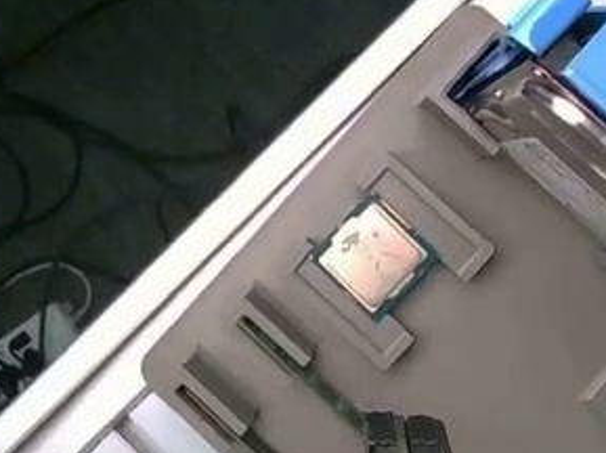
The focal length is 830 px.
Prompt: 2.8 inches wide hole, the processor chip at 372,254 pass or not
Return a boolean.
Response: True

